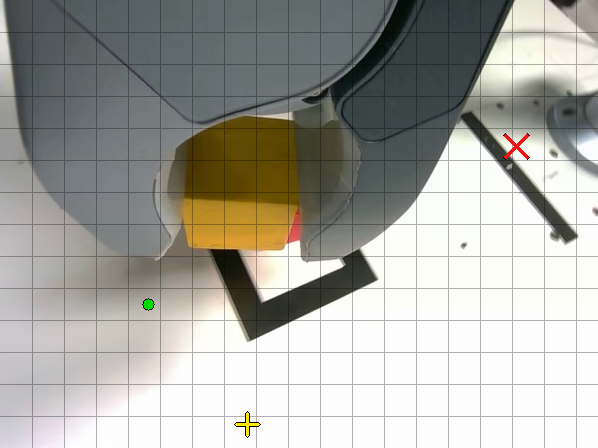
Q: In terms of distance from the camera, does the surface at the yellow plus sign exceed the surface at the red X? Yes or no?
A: no
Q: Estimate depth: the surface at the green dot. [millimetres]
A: 213 millimetres
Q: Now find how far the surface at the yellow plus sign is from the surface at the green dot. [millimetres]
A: 88 millimetres
